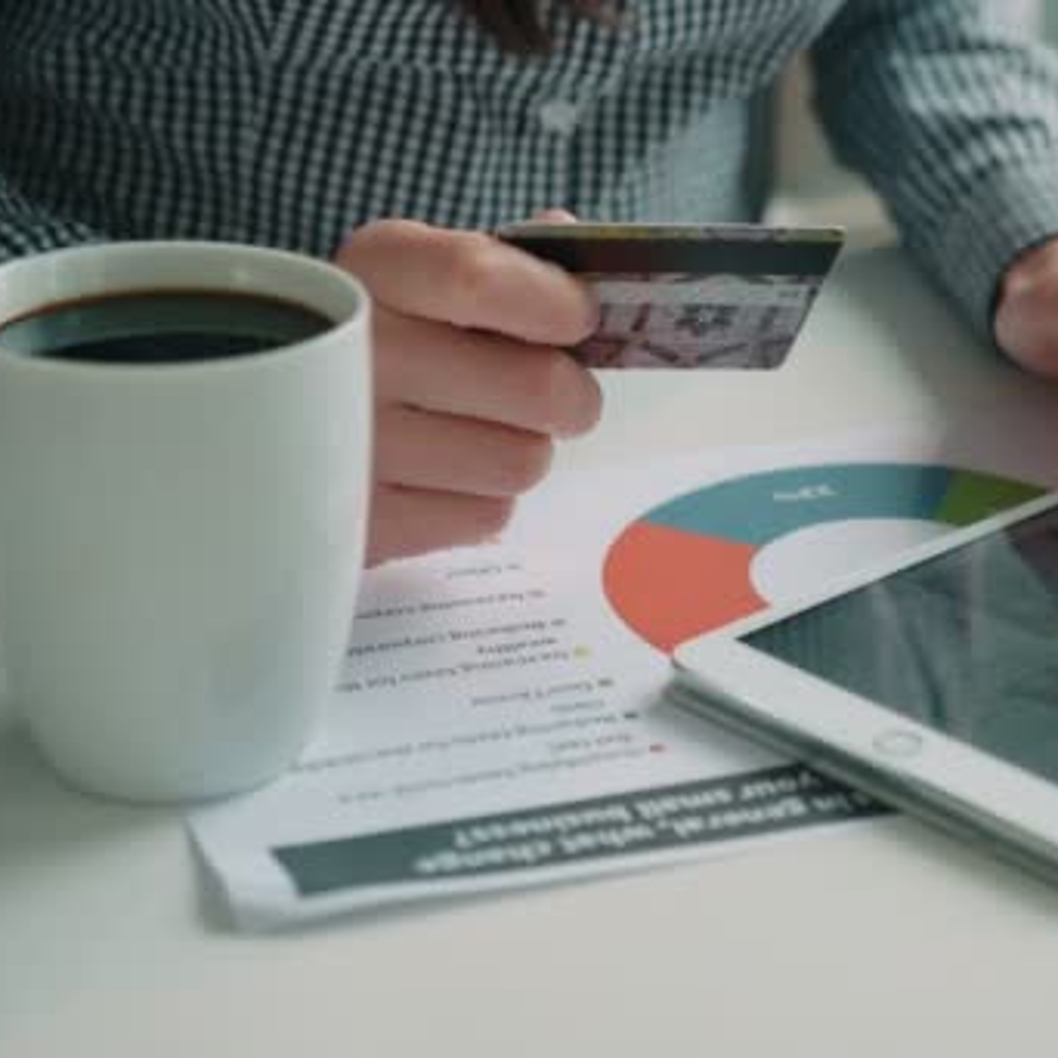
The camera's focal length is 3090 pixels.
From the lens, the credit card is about 29.1 inches away.
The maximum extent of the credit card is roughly 3.0 inches.
